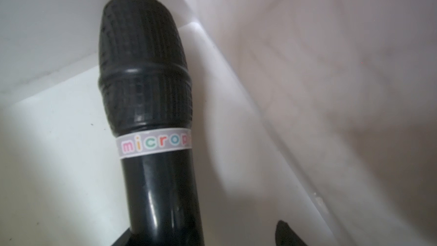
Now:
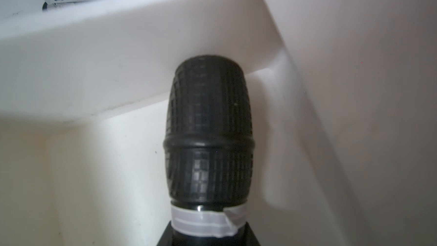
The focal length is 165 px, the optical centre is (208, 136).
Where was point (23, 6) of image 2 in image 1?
out of view
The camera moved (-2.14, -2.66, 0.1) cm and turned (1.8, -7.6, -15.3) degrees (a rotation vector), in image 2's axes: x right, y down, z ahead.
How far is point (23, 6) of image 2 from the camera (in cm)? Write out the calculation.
In image 1: out of view, so can't triangulate
Estimated depth ≈ 19.3 cm
